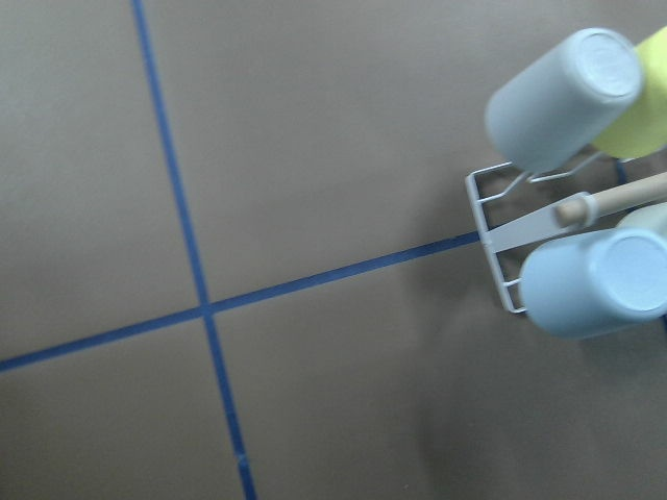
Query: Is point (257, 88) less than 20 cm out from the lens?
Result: No
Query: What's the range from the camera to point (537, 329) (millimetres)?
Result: Approx. 439 mm
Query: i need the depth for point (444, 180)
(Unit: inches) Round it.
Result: Approx. 18 in
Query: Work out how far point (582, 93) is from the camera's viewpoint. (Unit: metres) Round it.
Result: Approx. 0.29 m
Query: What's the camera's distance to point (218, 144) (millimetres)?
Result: Approx. 455 mm
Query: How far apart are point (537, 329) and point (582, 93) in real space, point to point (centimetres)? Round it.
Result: Approx. 22 cm
